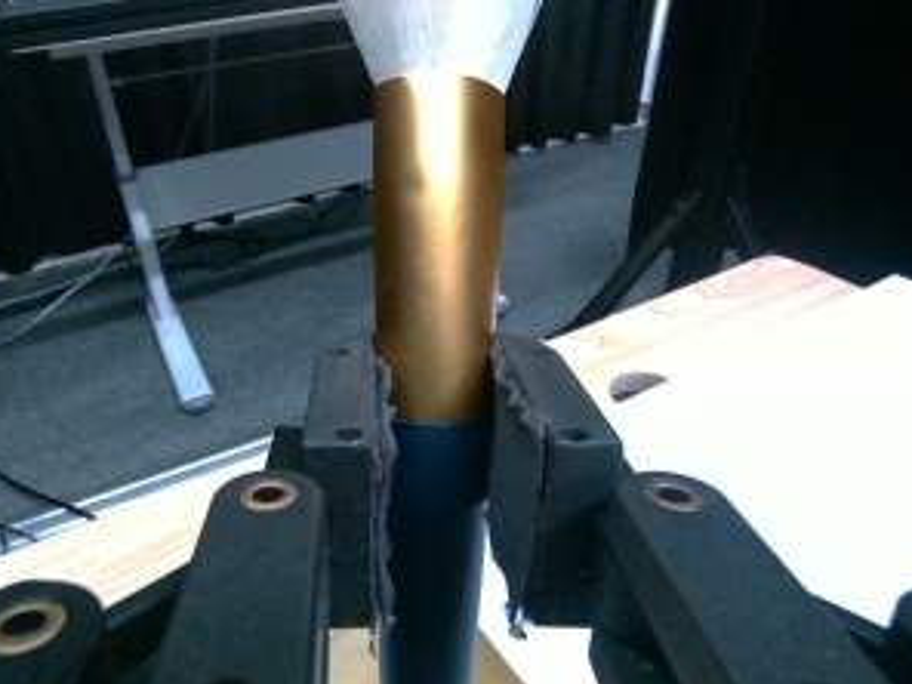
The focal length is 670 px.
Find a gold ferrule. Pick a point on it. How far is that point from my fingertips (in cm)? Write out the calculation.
Where the fingertips would meet: at (426, 415), depth ≈ 11.4 cm
Gold ferrule: at (439, 112), depth ≈ 8.7 cm
Forward = object depth − fingertip depth = 8.7 − 11.4 = -2.7 cm
Right of the fingertips ≈ -0.1 cm
Down from the fingertips ≈ -4.1 cm
Total distance = √(forward² + right² + down²) = √((-2.7)² + (-0.1)² + (-4.1)²) = 4.9 cm
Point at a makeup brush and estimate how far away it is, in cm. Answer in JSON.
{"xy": [439, 44], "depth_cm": 8.7}
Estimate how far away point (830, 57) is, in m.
1.05
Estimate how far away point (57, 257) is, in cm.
203.7
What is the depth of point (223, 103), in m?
1.68
